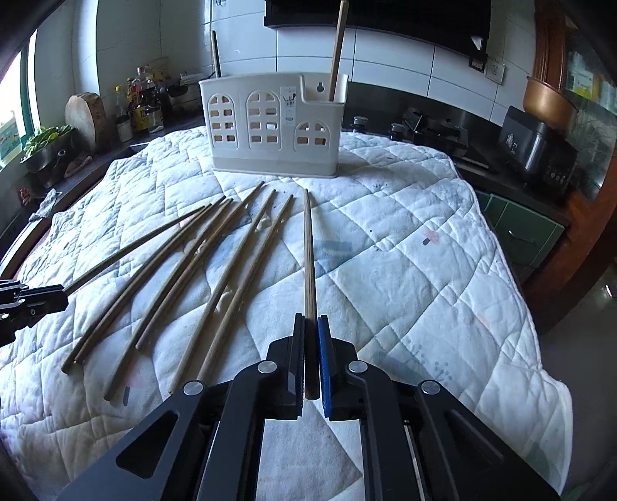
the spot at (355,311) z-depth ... 0.17 metres.
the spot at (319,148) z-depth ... 0.28 metres.
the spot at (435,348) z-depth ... 0.15 metres.
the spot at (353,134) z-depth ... 0.45 metres.
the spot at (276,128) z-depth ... 0.26 metres.
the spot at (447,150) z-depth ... 0.54 metres.
